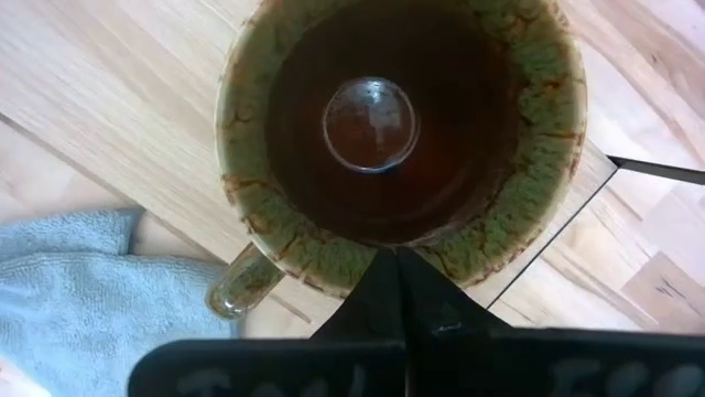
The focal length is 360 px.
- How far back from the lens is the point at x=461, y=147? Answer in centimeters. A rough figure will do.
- I'd estimate 15 cm.
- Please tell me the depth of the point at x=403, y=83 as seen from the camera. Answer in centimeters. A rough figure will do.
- Maybe 17 cm.
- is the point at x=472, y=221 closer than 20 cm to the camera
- yes
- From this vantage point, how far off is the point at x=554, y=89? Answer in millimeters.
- Around 112 mm.
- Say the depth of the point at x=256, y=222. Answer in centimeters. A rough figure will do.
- 11 cm or so.
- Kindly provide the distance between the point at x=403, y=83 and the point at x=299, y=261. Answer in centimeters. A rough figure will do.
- Somewhere around 10 cm.
